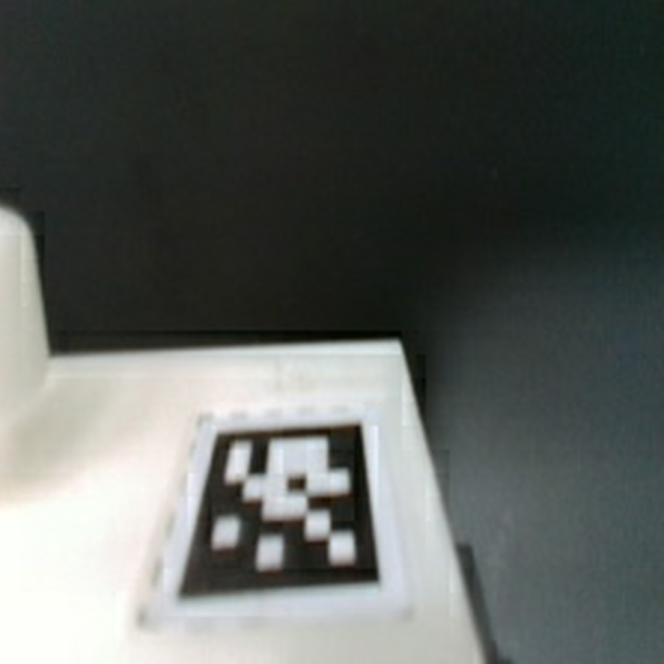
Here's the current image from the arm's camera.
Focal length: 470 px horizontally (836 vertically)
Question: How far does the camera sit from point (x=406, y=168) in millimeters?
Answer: 87 mm

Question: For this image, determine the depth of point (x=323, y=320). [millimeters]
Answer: 92 mm

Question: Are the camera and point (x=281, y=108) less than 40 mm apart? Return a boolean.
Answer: False

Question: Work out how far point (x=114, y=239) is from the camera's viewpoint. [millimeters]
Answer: 89 mm

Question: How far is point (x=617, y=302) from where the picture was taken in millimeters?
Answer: 92 mm

